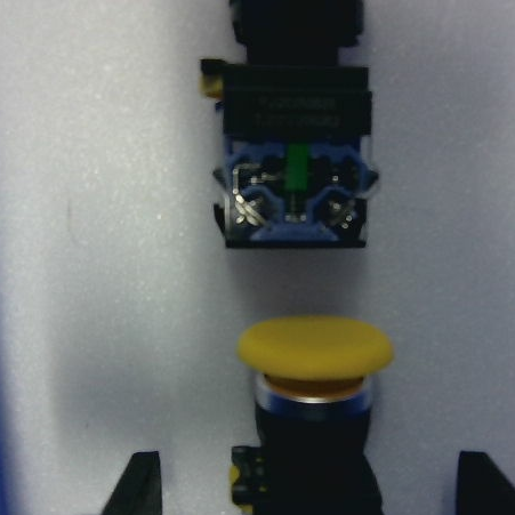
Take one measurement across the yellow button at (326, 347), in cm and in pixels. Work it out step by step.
True size ≈ 4.1 cm
Edges: (238, 347), (392, 347)
Size in pixels = 392 − 238 = 154 px
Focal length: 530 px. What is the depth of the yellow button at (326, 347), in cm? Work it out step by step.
Depth = focal length × true size ÷ size in pixels = 530 × 4.1 ÷ 154 = 14.1 cm
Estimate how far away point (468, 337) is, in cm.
15.6
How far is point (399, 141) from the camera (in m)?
0.15
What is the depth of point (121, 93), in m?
0.14
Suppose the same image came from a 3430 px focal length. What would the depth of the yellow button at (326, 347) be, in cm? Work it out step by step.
Depth = focal length × true size ÷ size in pixels = 3430 × 4.1 ÷ 154 = 91.3 cm
